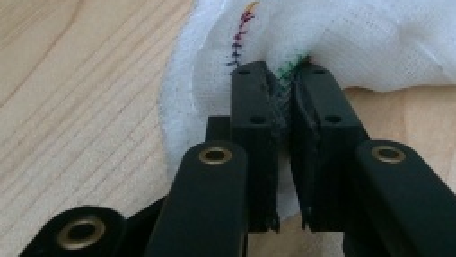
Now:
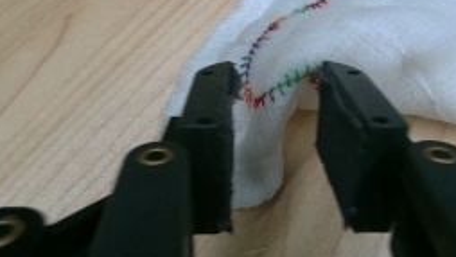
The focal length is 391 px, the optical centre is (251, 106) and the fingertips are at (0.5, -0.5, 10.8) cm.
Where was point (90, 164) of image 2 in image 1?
[108, 152]
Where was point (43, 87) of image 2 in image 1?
[57, 67]
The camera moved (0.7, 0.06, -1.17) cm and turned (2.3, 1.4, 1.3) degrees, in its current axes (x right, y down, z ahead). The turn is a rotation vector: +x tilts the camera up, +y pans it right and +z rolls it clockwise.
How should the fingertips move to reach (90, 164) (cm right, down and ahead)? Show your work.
Match in image 1: (108, 152)
Lens distortion: small
Corrected for the turn = (108, 152) rotated by (-2.3, -1.4, -1.3) degrees = (97, 172)
Shift in y = 172 − 164 = 8 px, too small to triangulate
Depth ≈ 12.1 cm
Right of the camera = (x − centre x) × depth ÷ focal length = (90 − 251) × 12.1 ÷ 391 = -5.0 cm
Down from the camera = (y − centre y) × depth ÷ focal length = (164 − 106) × 12.1 ÷ 391 = 1.8 cm
Offset = (right, down, depth) − fingertips = (-5.0, 1.8, 12.1) − (0.5, -0.5, 10.8) = (-5.5, 2.3, 1.3) cm
If I closed now, would that point be between the fingertips? no
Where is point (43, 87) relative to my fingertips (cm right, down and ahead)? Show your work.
Match in image 1: (57, 67)
Lens distortion: small
Corrected for the turn = (57, 67) rotated by (-2.3, -1.4, -1.3) degrees = (45, 87)
Shift in x = 45 − 43 = 2 px, too small to triangulate
Depth ≈ 13.4 cm
Right of the camera = (x − centre x) × depth ÷ focal length = (43 − 251) × 13.4 ÷ 391 = -7.1 cm
Down from the camera = (y − centre y) × depth ÷ focal length = (87 − 106) × 13.4 ÷ 391 = -0.7 cm
Offset = (right, down, depth) − fingertips = (-7.1, -0.7, 13.4) − (0.5, -0.5, 10.8) = (-7.6, -0.2, 2.6) cm
If I closed now, would that point be between the fingertips? no
